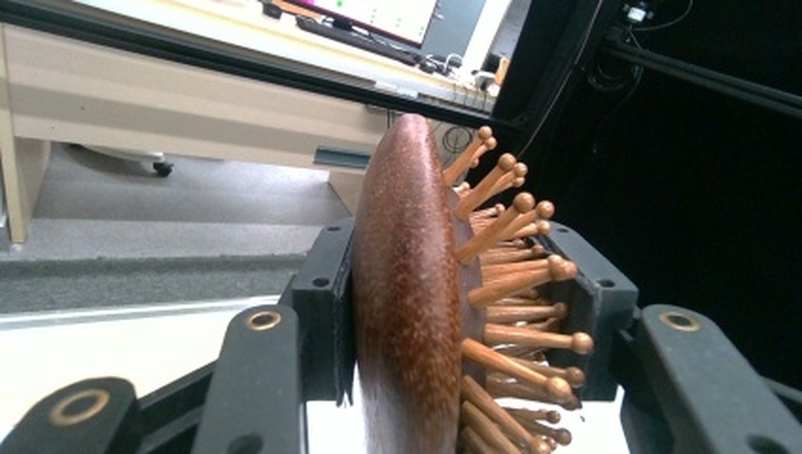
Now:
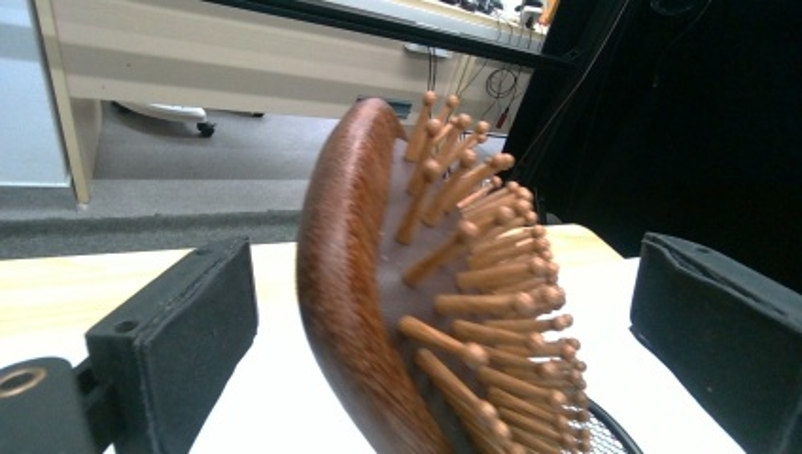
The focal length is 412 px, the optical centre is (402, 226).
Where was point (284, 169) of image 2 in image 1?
[241, 212]
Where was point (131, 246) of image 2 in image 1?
[67, 292]
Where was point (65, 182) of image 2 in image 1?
[1, 221]
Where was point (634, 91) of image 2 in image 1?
[577, 155]
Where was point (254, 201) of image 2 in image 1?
[207, 245]
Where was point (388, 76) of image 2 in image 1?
[348, 129]
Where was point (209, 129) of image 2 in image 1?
[166, 169]
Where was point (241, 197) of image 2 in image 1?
[193, 241]
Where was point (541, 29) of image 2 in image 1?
[494, 91]
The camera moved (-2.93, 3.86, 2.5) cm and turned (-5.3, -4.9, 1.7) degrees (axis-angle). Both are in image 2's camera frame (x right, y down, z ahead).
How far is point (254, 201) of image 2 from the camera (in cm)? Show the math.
In image 1: (207, 245)
Lens distortion: small
Corrected for the turn = (207, 245) rotated by (5.3, 4.9, -1.7) degrees = (249, 212)
Disparity in y = 212 - 201 = 11 px
Pixels from centre = 212 - 226 = -14 px
Depth = (focal length · move down - pixels from centre · move ahead) / disparity = (412 · 3.86 - (-14) · 2.5) / 11 = (1590.32 - (-35)) / 11 = 1625.32 / 11 = 147.8 cm
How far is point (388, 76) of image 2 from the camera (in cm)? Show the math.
In image 1: (348, 129)
Lens distortion: small
Corrected for the turn = (348, 129) rotated by (5.3, 4.9, -1.7) degrees = (379, 90)
Disparity in y = 90 - 76 = 14 px
Pixels from centre = 90 - 226 = -136 px
Depth = (focal length · move down - pixels from centre · move ahead) / disparity = (412 · 3.86 - (-136) · 2.5) / 14 = (1590.32 - (-340)) / 14 = 1930.32 / 14 = 137.9 cm
